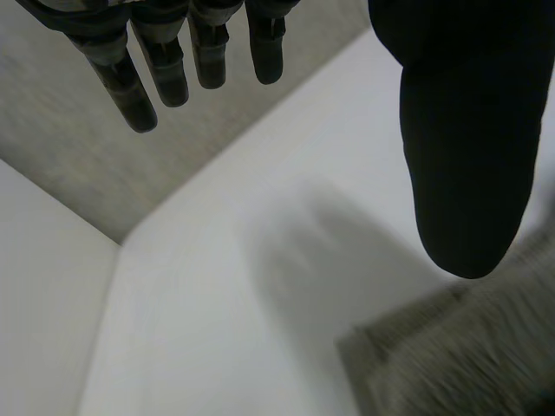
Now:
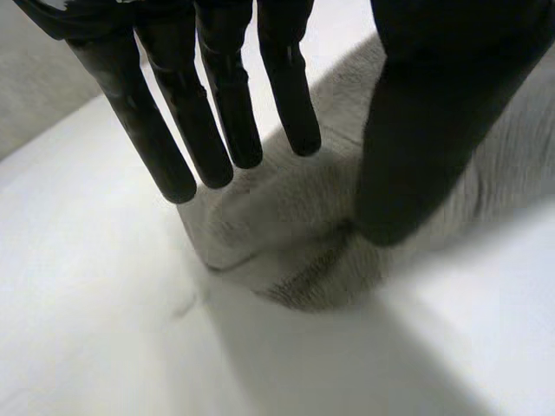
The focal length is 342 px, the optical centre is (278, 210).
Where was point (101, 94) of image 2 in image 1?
[230, 147]
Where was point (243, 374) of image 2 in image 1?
out of view
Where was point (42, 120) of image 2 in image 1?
[172, 180]
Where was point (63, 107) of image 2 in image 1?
[192, 165]
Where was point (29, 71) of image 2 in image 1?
[162, 133]
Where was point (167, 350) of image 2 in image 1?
out of view
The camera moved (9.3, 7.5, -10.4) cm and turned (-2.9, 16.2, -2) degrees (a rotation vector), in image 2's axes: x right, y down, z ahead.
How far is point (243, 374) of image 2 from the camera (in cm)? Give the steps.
Same point in image 1: out of view, so can't triangulate
Estimated depth: about 16.2 cm
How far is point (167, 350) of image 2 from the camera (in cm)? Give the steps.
Same point in image 1: out of view, so can't triangulate
Estimated depth: about 18.8 cm
